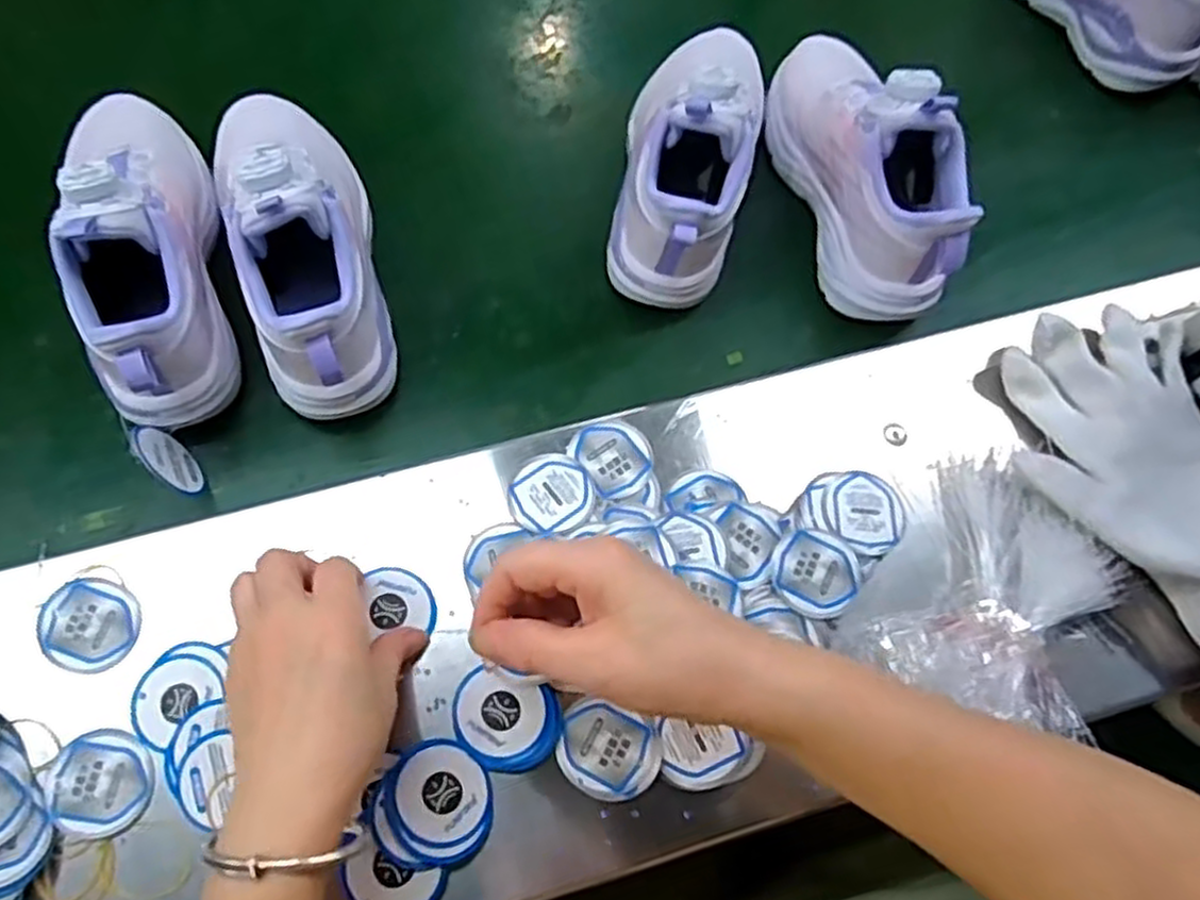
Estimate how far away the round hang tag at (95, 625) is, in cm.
41.8
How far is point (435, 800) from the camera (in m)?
0.387
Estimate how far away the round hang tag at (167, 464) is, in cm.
45.6
